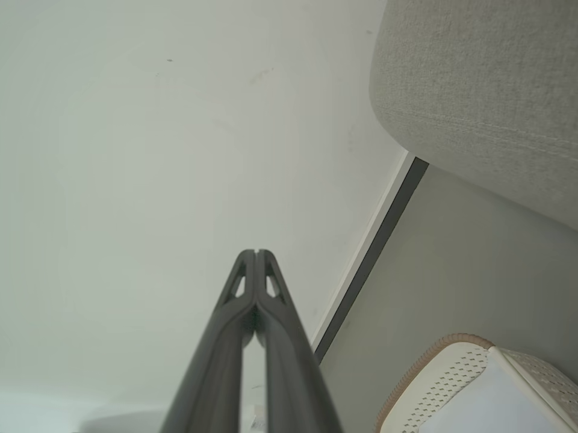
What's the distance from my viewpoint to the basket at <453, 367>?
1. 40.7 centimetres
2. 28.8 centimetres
1
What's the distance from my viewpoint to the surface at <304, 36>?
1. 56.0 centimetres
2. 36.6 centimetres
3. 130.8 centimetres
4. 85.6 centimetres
1
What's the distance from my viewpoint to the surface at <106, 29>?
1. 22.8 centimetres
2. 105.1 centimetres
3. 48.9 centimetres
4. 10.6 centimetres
3
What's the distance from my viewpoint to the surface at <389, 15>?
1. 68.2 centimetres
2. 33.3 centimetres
2
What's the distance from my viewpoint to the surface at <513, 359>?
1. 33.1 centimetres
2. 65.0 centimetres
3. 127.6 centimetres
1
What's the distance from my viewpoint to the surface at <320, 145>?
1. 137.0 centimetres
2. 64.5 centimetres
2
